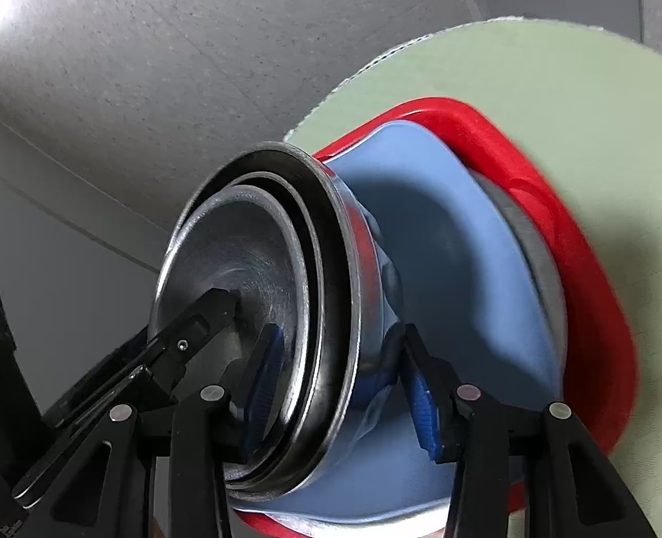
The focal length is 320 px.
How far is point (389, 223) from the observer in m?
0.15

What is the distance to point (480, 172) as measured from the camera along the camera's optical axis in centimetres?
14.7

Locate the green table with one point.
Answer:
(627, 143)

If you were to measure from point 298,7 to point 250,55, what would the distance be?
264 mm

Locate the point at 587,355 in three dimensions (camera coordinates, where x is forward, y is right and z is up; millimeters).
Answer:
(90, 98, -35)

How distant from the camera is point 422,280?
13.3cm

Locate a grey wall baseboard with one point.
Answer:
(32,220)

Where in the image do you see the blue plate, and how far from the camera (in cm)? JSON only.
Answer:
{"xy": [446, 271], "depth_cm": 12.7}

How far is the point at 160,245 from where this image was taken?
4.087ft

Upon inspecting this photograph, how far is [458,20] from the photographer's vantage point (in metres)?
1.11

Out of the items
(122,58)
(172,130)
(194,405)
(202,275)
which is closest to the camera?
(194,405)

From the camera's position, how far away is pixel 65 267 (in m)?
0.73

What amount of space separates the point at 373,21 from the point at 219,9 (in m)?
0.63

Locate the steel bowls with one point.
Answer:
[260, 302]

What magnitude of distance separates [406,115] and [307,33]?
3.761 feet

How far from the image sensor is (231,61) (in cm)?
95.9

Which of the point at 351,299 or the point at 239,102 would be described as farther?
the point at 239,102

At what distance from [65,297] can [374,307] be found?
982mm

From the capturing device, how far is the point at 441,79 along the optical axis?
0.27m

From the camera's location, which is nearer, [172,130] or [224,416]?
[224,416]

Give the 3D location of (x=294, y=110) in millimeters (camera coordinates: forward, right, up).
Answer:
(1214, -158, 659)
